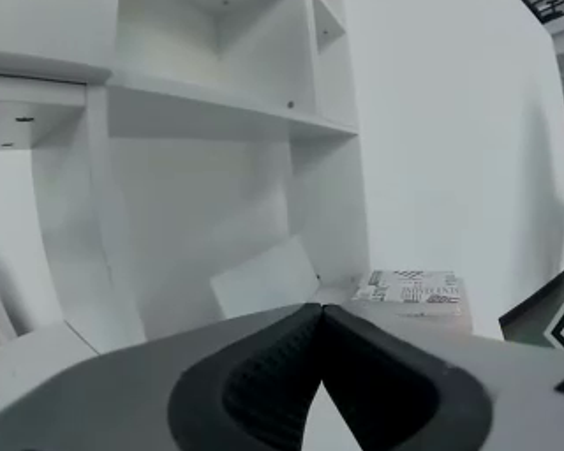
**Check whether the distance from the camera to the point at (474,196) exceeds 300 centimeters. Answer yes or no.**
No.

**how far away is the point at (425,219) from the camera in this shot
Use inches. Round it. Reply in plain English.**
The estimated depth of the point at (425,219) from the camera is 40 inches.

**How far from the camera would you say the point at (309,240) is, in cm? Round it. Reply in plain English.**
From where the picture was taken, the point at (309,240) is about 92 centimeters away.

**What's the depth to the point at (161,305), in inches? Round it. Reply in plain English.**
In this image, the depth of the point at (161,305) is roughly 23 inches.

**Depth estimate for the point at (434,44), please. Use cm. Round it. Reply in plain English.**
The camera sees the point at (434,44) at a depth of 87 centimeters.

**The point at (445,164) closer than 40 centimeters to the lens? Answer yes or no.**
No.

